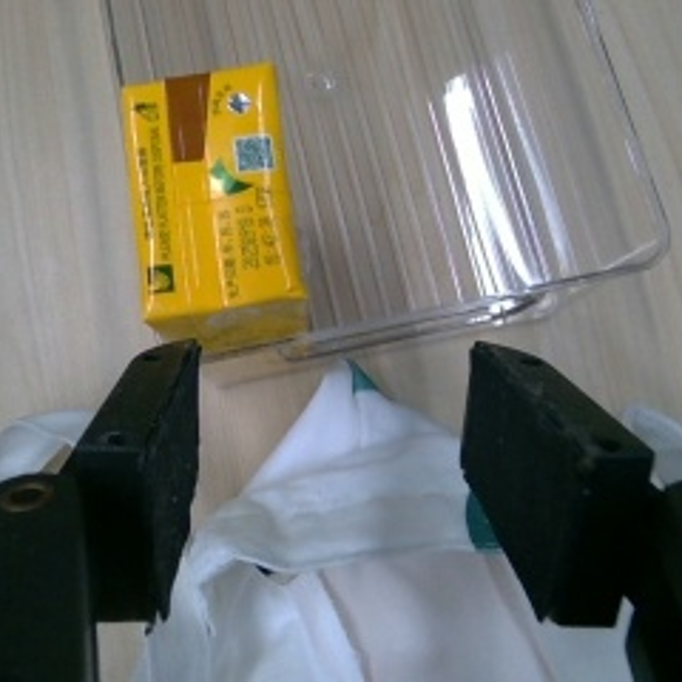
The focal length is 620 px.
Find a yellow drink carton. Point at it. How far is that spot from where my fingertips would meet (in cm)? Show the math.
Where the fingertips would meet: pixel (321, 377), depth ≈ 11.2 cm
Yellow drink carton: pixel (220, 206), depth ≈ 15.0 cm
Forward = object depth - fingertip depth = 15.0 - 11.2 = 3.8 cm
Right of the fingertips ≈ -2.1 cm
Down from the fingertips ≈ -3.9 cm
Distance = sqrt(forward^2 + right^2 + down^2) = sqrt(3.8^2 + (-2.1)^2 + (-3.9)^2) = 5.8 cm
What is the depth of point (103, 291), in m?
0.266
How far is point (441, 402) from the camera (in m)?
0.251
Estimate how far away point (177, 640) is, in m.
0.182
